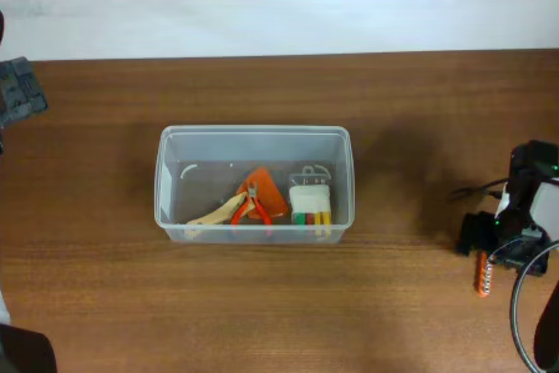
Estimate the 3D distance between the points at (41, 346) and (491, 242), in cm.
64.3
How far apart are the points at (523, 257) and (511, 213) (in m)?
0.109
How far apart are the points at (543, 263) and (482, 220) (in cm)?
10.9
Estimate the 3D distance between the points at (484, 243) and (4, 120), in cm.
67.9
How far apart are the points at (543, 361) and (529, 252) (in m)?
0.353
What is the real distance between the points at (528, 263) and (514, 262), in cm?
1.8
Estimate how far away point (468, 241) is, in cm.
87.9
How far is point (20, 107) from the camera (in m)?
0.673
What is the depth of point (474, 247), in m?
0.849
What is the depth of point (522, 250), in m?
0.820
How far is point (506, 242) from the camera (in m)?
0.811
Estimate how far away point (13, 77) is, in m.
0.665
